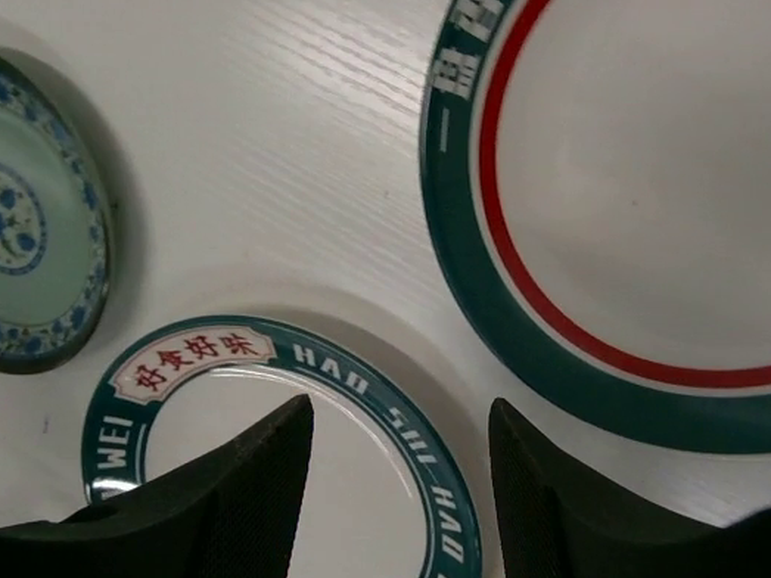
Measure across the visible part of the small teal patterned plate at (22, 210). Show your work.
Physical span ~ 13.7 cm
Edges: (24, 77), (24, 372)
Span in pixels = 372 - 77 = 295 px
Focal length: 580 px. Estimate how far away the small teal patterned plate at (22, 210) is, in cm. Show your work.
Depth = focal length * physical span / span in pixels = 580 * 13.7 / 295 = 26.9 cm
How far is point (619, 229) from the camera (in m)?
0.201
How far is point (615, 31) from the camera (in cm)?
18.4
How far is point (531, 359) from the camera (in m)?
0.205
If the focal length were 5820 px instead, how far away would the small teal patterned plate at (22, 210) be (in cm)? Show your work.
Depth = focal length * physical span / span in pixels = 5820 * 13.7 / 295 = 270.3 cm
